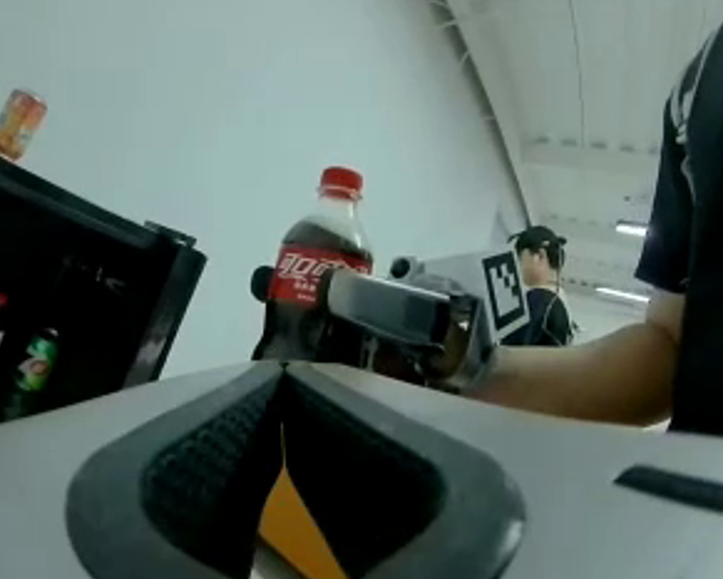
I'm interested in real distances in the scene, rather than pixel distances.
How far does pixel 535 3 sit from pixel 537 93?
0.858 m

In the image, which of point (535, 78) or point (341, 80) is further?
point (535, 78)

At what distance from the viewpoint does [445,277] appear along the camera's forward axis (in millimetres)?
283

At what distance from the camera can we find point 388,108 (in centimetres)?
156.8

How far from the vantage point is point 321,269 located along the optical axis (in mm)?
225

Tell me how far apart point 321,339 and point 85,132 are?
74.4 cm

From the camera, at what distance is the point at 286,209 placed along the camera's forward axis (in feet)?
3.907

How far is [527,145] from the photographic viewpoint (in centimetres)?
323.2

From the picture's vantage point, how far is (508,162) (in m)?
3.451

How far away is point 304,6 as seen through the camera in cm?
99.1

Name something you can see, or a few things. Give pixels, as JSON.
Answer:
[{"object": "bottle", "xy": [319, 262]}]

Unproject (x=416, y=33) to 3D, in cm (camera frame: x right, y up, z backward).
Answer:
(33.7, 126.0, -163.4)

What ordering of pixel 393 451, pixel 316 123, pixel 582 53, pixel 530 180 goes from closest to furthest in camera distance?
pixel 393 451, pixel 316 123, pixel 582 53, pixel 530 180

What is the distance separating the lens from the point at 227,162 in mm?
935

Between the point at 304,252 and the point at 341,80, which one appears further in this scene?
the point at 341,80

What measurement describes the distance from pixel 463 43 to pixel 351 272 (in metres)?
2.592

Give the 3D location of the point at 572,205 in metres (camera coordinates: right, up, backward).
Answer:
(2.439, 0.847, -4.135)

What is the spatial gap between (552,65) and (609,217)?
2.567 meters
